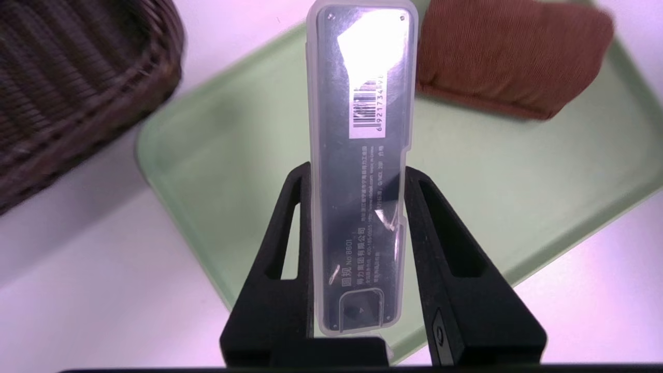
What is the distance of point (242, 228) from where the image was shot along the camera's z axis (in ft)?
0.889

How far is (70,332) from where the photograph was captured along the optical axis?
268 millimetres

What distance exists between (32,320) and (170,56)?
25.4 centimetres

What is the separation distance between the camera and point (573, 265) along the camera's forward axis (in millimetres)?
275

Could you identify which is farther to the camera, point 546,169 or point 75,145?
point 546,169

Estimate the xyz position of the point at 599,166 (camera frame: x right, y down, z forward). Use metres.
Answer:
(0.225, -0.019, 0.277)

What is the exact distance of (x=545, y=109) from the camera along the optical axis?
0.249 meters

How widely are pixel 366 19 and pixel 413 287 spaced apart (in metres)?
0.223

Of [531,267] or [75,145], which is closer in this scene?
[75,145]

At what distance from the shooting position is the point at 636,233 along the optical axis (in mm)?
276

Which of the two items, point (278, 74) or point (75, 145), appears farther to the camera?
point (278, 74)

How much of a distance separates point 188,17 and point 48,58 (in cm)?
11.3

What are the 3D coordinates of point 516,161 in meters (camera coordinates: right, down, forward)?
(0.154, -0.023, 0.276)

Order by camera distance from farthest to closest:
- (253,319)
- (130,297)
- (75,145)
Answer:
(130,297)
(75,145)
(253,319)

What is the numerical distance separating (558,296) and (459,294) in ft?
0.881

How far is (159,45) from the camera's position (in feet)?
0.574

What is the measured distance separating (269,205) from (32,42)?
22.7 centimetres

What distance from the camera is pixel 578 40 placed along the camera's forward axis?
8.52 inches

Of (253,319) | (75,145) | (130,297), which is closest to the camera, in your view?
(253,319)

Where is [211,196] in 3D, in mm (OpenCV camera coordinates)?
(-98, 6, 271)

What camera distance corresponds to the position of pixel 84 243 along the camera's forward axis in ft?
0.889

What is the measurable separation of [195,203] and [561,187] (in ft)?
0.995

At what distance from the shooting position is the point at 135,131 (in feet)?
0.899
